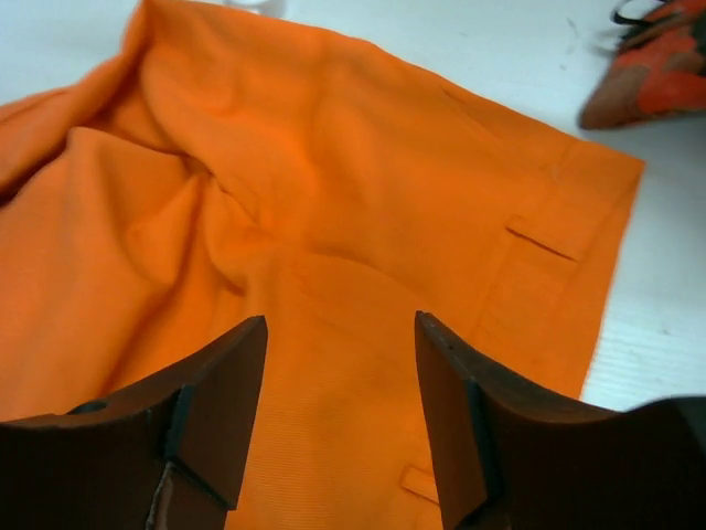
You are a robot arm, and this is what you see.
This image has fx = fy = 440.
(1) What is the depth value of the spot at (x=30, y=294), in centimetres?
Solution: 27.3 centimetres
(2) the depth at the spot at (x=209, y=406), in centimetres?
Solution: 9.2 centimetres
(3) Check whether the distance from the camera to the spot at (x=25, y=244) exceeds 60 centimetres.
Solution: No
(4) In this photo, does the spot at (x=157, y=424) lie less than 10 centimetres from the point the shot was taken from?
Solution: Yes
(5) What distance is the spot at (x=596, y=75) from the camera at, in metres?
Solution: 0.363 metres
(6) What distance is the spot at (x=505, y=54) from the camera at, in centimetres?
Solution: 38.1 centimetres
